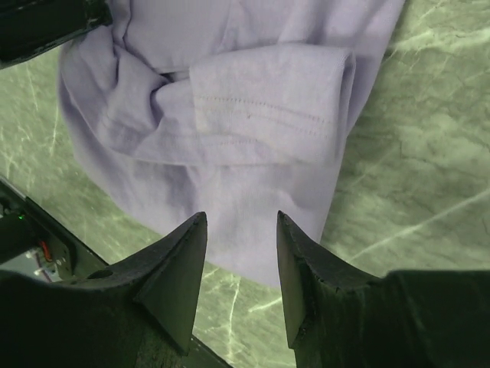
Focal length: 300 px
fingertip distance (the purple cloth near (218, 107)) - 2.4 inches.
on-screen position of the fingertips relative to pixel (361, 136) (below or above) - Below.
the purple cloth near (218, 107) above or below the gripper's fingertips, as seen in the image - Above.
